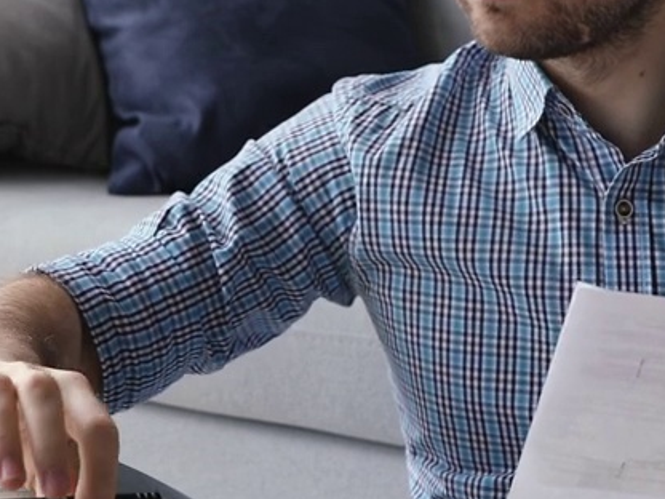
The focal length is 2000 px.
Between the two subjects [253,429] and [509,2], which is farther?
[253,429]

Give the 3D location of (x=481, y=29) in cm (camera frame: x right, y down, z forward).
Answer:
(9, -14, 125)

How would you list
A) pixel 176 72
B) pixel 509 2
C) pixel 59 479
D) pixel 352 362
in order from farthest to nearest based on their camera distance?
pixel 176 72 > pixel 352 362 > pixel 509 2 > pixel 59 479

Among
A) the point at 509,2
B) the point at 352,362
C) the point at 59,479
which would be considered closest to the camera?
the point at 59,479

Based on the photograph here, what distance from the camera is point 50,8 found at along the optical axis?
229 cm

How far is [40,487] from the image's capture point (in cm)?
97

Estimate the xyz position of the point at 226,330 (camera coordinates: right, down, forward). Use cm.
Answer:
(-7, 5, 136)

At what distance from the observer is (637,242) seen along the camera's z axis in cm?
128

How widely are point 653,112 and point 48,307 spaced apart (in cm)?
41

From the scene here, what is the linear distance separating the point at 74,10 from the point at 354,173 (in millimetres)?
1032

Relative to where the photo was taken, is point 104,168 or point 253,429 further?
point 104,168

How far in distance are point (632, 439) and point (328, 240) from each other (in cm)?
43

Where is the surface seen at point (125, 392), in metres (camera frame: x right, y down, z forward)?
(-0.14, 0.09, 1.32)

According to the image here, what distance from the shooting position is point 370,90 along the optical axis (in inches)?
55.0

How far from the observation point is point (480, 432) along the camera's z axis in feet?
4.36

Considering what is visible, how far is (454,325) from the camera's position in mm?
1326

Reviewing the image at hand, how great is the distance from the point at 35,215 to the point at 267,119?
11.3 inches

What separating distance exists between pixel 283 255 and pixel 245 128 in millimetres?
824

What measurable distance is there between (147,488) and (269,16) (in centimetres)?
121

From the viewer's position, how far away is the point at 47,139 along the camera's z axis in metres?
2.29

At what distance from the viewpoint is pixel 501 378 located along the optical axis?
4.31 ft

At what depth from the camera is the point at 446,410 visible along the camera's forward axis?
4.39ft

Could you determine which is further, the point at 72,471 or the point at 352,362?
the point at 352,362
